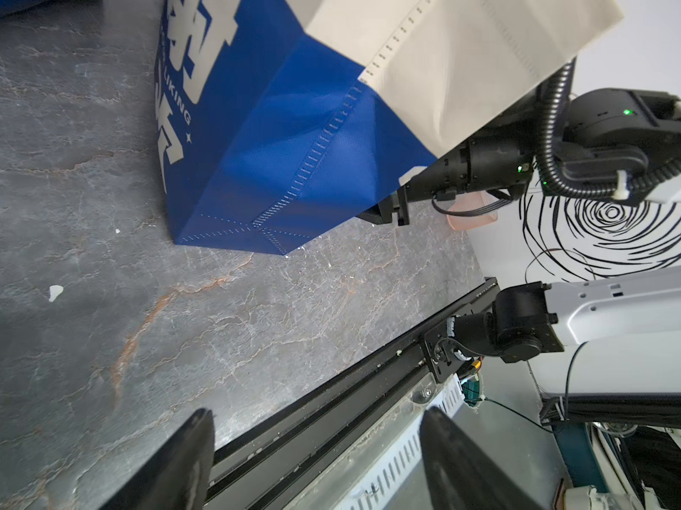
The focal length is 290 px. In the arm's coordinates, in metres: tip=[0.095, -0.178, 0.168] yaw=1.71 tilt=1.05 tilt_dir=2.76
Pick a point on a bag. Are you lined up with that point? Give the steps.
Bag: at (314, 98)
Going straight down, the gripper lands at: (171, 398)
Offset right in the picture ≈ -0.011 m, after correcting for the viewing angle (in raw pixels, the point is right of the landing spot)
Offset up in the picture ≈ 0.117 m
Picture right, in the arm's axes = (cos(yaw), sin(yaw)) = (cos(1.71), sin(1.71)) = (-0.139, 0.990)
Picture up, in the arm's axes = (-sin(yaw), cos(yaw)) = (-0.990, -0.139)
Move = offset right × picture right + offset up × picture up = -0.011 × (-0.139, 0.990) + 0.117 × (-0.990, -0.139) = (-0.114, -0.027) m
Target = tip + move = (0.095, -0.178) + (-0.114, -0.027) = (-0.019, -0.205) m
Distance to move = √((-0.114)² + (-0.027)²) = 0.117 m
Lined up (within 0.02 m)? 0.117 ≥ 0.02, so no
